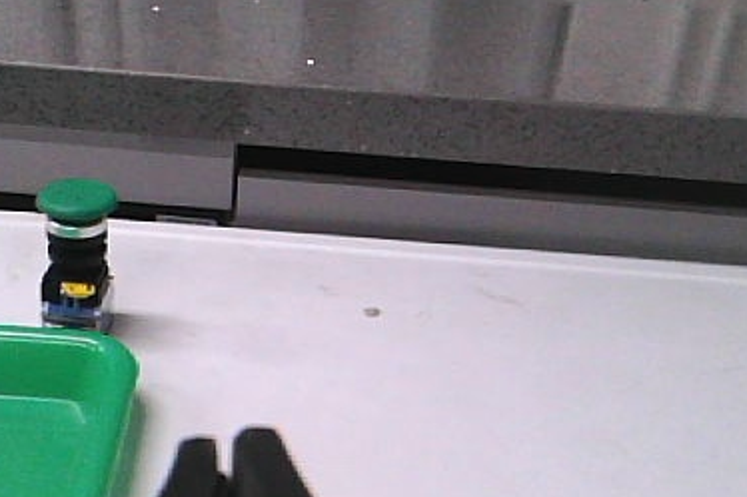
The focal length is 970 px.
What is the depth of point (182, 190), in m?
0.606
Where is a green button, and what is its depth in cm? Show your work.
Position in the image: (74, 198)
Endpoints: (36, 201), (116, 201)
Size in pixels = 116 - 36 = 80 px
Actual size ≈ 3.7 cm
Distance from the camera = focal length × actual size / size in pixels = 970 × 3.7 / 80 = 44.9 cm
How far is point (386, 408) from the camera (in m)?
0.448
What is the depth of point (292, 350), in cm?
48.8
